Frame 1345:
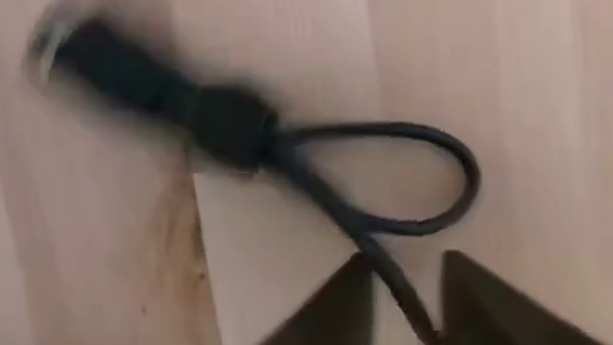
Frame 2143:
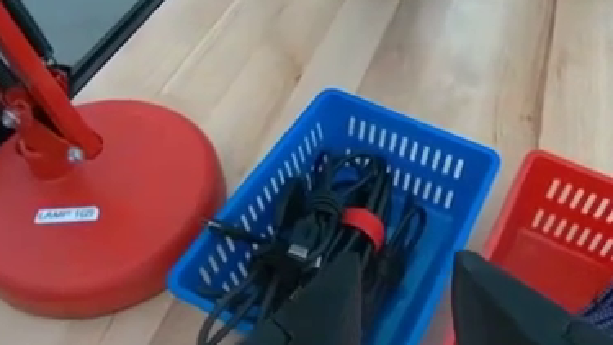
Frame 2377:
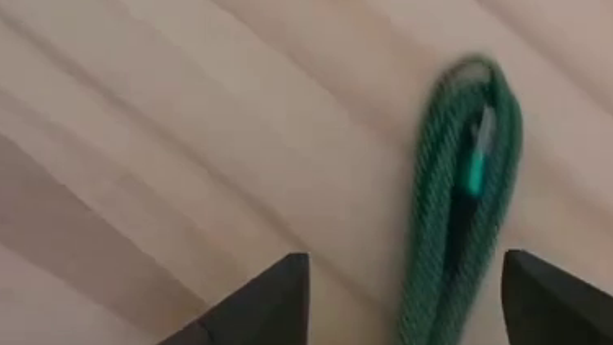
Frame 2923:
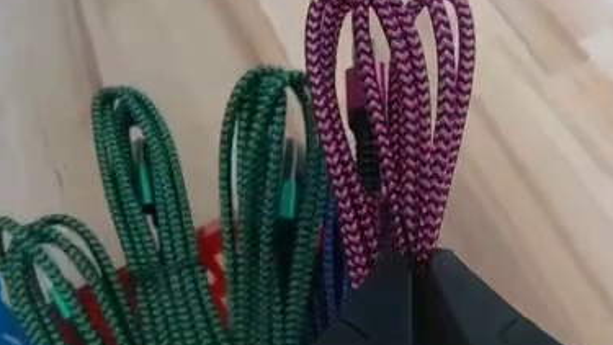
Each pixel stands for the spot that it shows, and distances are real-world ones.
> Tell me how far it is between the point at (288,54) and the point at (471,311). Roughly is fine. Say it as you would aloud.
twenty-two centimetres
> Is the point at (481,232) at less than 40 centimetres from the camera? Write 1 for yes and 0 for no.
1
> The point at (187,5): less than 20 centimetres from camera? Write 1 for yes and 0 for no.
0
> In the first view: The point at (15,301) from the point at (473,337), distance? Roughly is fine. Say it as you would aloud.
eleven centimetres
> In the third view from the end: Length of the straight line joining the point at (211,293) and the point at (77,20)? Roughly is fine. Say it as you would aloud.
one hundred eighty centimetres
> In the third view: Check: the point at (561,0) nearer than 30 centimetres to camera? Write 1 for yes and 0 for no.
1
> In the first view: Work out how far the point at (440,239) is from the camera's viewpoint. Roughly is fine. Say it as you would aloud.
twelve centimetres
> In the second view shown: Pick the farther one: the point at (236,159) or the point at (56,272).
the point at (236,159)
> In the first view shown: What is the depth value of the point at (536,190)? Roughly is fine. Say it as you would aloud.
twelve centimetres
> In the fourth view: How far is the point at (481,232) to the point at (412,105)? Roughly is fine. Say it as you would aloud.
thirteen centimetres
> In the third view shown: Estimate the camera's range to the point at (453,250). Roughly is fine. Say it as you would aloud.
fourteen centimetres
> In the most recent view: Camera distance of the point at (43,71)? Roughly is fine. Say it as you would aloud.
thirty centimetres
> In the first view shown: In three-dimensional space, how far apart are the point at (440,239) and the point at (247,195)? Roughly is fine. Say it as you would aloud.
five centimetres
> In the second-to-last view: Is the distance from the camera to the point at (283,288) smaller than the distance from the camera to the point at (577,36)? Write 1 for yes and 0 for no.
1
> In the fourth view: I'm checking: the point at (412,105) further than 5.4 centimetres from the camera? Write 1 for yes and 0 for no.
1
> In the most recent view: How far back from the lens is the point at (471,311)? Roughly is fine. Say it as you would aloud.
seven centimetres
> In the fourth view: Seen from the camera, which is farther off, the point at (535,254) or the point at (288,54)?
the point at (288,54)
